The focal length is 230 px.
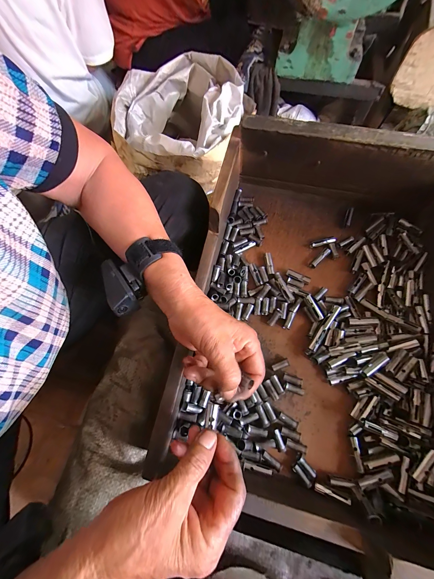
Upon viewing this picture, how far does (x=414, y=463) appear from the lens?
255 millimetres

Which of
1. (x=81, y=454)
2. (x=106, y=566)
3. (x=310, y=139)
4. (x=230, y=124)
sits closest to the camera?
(x=106, y=566)

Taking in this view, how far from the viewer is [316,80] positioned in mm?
679

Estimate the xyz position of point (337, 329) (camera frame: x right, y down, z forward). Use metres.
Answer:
(0.166, 0.056, 0.316)

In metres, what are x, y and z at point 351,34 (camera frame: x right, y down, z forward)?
(0.353, -0.670, 0.604)

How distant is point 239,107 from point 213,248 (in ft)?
1.557

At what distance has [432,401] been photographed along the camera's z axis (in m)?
0.265

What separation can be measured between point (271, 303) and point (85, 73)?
2.982 feet

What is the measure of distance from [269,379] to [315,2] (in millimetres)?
827

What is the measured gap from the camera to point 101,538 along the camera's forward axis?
0.157 metres

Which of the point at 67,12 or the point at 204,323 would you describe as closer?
the point at 204,323

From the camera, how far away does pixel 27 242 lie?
0.253m

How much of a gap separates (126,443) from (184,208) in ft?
1.076

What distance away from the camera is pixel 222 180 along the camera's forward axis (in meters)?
0.316

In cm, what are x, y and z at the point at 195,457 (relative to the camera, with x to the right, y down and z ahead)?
(-1.7, 13.8, 18.9)

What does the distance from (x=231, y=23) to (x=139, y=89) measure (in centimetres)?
39.4

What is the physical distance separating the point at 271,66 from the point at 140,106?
395mm

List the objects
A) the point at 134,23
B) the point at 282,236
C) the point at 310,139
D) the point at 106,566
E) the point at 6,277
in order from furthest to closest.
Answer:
the point at 134,23 > the point at 282,236 > the point at 310,139 > the point at 6,277 > the point at 106,566

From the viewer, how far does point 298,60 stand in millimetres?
631

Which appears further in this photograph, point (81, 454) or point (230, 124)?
point (230, 124)

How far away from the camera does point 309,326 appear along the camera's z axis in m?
0.331

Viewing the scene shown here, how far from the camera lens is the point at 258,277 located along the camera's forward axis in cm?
35.3

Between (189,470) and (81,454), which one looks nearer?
(189,470)
